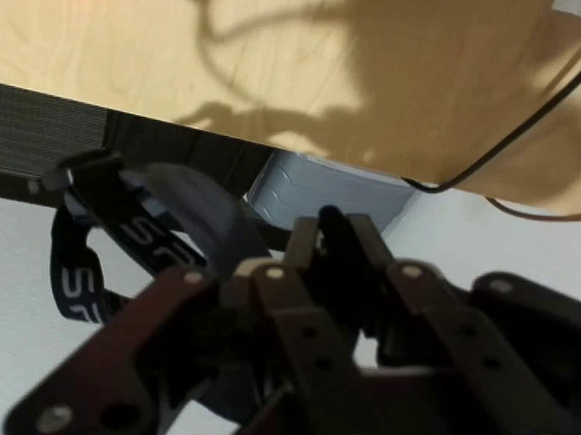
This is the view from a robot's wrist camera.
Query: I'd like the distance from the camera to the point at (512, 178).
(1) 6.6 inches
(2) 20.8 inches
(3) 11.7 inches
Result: 2
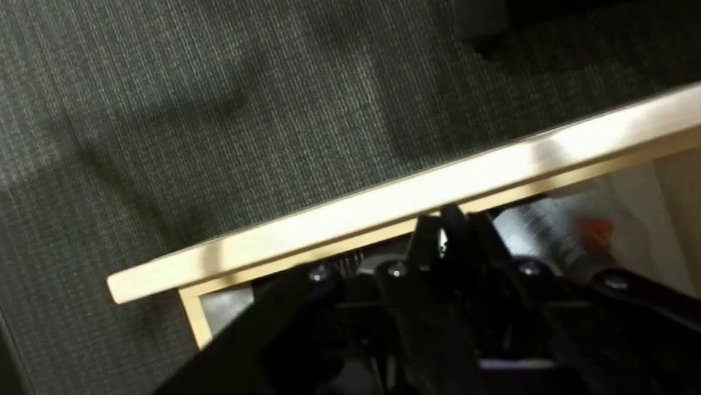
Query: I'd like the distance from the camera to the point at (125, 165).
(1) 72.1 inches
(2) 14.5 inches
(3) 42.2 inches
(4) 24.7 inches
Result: 3
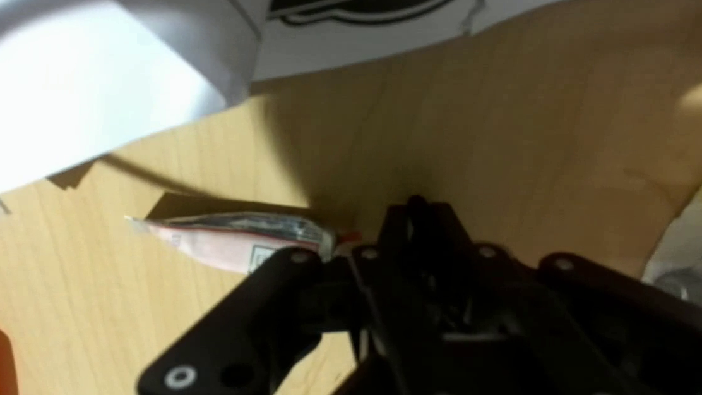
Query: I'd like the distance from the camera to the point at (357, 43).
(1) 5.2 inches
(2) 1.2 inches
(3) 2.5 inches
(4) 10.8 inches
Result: 1
